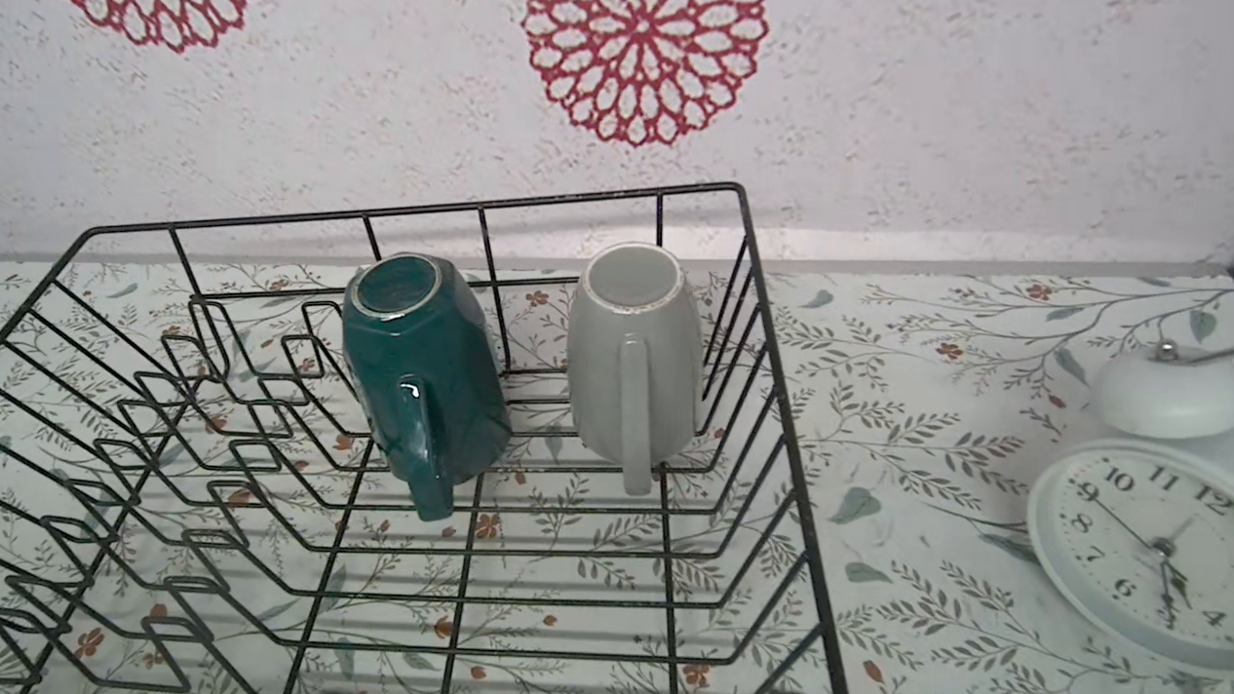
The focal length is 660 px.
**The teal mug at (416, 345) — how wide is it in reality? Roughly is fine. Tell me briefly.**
roughly 7 cm

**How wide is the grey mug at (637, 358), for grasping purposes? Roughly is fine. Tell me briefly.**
Best guess: 7 cm.

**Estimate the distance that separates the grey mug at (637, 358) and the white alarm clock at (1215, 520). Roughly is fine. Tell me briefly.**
Just about 24 cm.

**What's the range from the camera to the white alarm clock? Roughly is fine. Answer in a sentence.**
I'd say 26 cm.

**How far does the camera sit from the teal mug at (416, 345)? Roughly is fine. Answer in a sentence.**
The teal mug at (416, 345) sits about 33 cm away.

